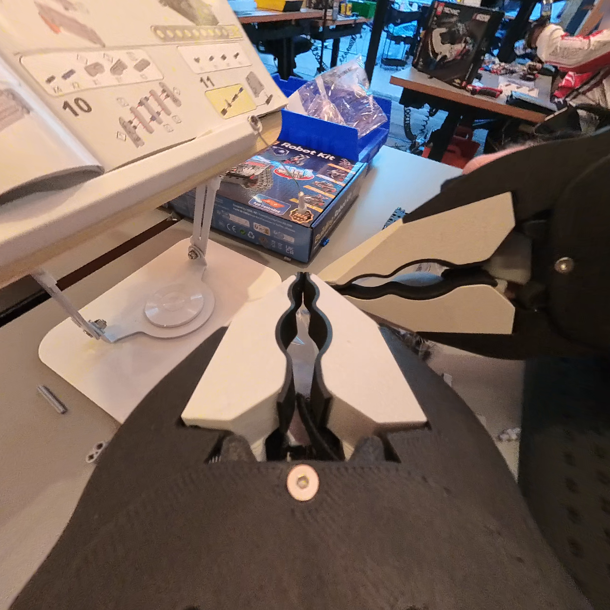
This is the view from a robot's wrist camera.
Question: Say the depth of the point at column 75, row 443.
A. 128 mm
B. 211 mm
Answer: B

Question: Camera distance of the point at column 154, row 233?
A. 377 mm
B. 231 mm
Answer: A

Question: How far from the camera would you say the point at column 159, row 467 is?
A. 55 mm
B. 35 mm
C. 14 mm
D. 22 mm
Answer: A

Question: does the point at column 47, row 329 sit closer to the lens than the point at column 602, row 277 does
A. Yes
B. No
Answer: B

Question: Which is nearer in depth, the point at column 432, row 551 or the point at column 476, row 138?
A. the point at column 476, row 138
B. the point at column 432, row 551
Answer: B

